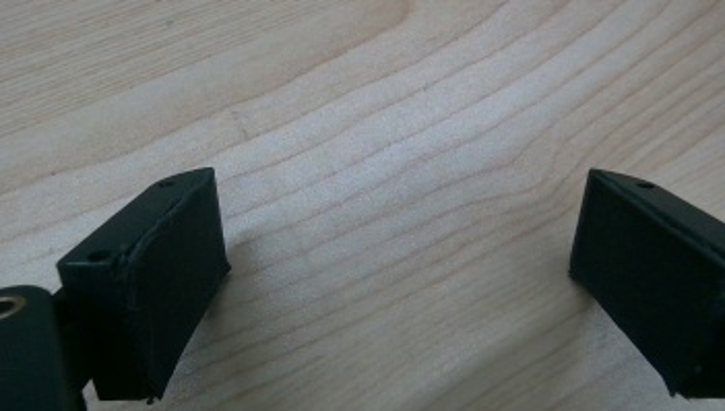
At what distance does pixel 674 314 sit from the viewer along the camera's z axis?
0.223ft

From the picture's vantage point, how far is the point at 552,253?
0.105 meters

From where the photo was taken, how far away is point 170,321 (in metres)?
0.075

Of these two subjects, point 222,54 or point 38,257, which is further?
point 222,54

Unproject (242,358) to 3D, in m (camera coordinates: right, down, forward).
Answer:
(-0.025, 0.032, 0.095)

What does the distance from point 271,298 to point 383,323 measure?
25 millimetres

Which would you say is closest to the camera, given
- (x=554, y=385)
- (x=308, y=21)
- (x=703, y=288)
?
(x=703, y=288)

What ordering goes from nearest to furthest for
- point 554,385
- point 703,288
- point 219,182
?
point 703,288, point 554,385, point 219,182

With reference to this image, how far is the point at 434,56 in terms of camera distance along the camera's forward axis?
5.09 inches

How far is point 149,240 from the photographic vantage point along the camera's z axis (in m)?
0.069

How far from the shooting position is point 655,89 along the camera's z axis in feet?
0.412

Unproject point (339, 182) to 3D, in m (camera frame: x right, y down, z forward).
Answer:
(-0.006, -0.006, 0.112)

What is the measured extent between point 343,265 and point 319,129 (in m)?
0.038

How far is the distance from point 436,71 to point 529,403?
8.8 cm

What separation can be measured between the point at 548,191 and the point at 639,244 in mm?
39

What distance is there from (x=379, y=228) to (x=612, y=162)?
0.210ft

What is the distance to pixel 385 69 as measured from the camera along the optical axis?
0.127 meters

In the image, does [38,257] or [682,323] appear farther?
[38,257]

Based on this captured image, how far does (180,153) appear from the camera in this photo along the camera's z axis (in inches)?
4.55

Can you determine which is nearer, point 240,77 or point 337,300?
point 337,300

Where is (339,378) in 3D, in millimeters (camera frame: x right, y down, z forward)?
(-5, 36, 93)

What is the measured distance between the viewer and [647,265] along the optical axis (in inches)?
2.87

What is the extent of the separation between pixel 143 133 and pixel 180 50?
0.094ft
